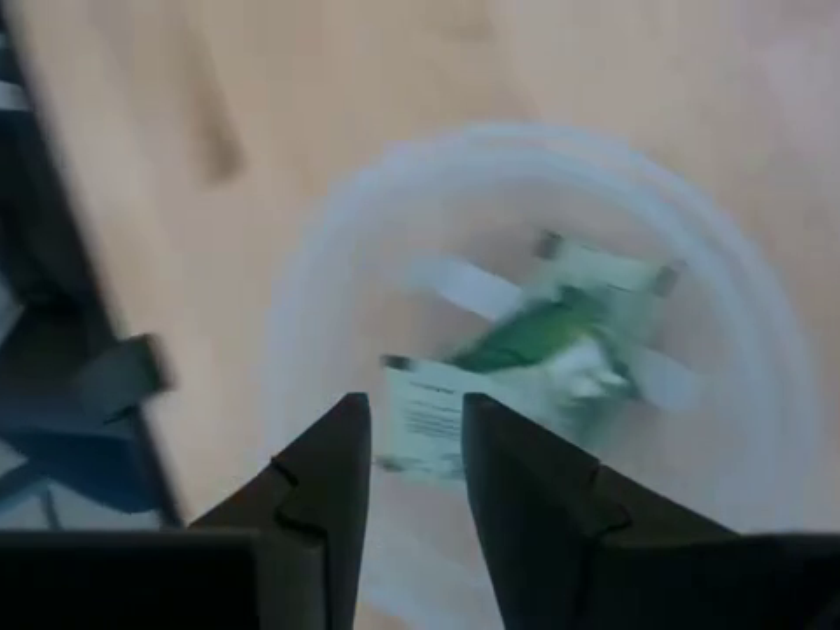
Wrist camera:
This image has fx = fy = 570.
to reach the bin at 548,144 the gripper should move how much each direction in its frame -> Head 3.9 centimetres right, 4.6 centimetres up and 5.7 centimetres forward.
